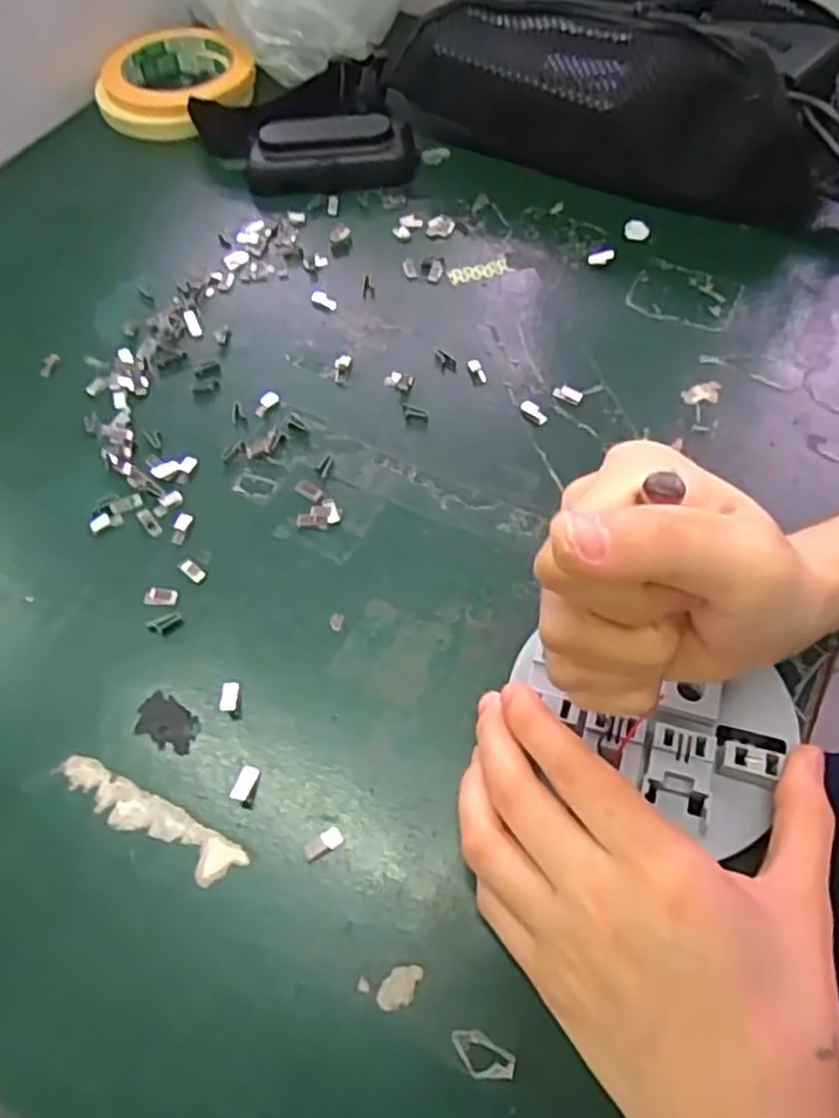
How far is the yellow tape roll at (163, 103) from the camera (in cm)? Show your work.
Endpoints: (95, 84), (255, 84)
Actual span ≈ 11.6 cm
Span in pixels = 255 − 95 = 160 px
Focal length ≈ 750 px
Depth = focal length × actual span ÷ span in pixels = 750 × 11.6 ÷ 160 = 54.4 cm
